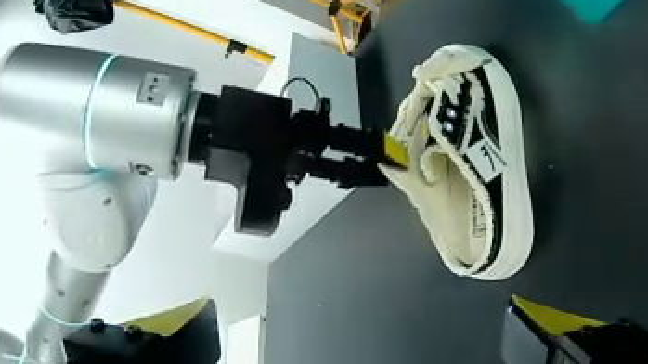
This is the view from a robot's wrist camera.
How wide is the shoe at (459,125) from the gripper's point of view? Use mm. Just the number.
129
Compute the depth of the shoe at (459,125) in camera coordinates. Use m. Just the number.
0.329
